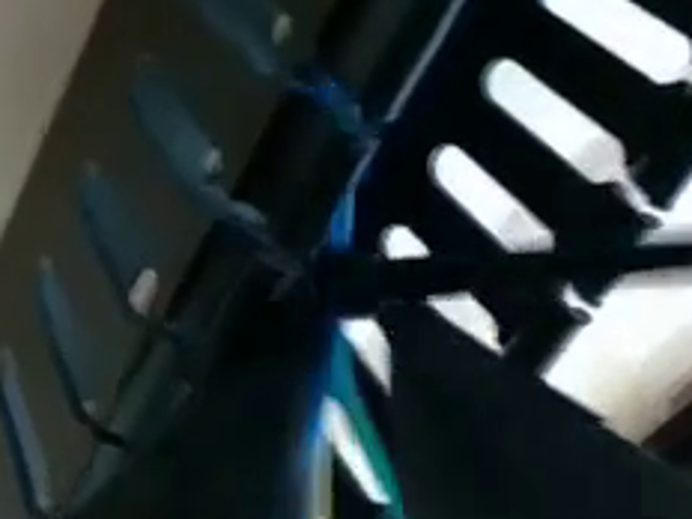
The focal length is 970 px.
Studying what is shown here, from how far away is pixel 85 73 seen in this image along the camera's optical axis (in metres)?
0.11

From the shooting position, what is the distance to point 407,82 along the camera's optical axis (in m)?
0.10

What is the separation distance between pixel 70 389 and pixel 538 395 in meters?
0.06

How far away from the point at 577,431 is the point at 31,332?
70mm

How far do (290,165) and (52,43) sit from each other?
30 mm

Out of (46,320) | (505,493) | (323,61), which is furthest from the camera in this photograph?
(46,320)

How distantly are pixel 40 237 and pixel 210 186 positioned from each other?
2.6cm

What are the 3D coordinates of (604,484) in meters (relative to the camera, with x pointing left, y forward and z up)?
(-0.017, 0.068, -0.015)

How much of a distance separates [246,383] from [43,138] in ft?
0.15

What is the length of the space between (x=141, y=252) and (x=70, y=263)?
0.038ft

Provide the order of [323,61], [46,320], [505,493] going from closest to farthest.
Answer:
[505,493] → [323,61] → [46,320]

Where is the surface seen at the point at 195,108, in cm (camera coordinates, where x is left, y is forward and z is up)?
(1.6, 10.4, 1.6)

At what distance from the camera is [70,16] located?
102 millimetres

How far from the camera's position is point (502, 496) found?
0.232ft

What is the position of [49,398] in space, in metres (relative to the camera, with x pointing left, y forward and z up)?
(0.036, 0.117, -0.017)

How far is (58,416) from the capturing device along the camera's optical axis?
0.12 meters

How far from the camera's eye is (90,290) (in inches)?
4.45

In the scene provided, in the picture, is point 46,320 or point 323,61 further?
point 46,320

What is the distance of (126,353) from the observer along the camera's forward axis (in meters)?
0.11

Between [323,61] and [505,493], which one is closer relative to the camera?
[505,493]

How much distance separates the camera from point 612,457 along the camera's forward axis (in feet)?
0.24

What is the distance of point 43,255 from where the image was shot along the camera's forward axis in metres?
0.12
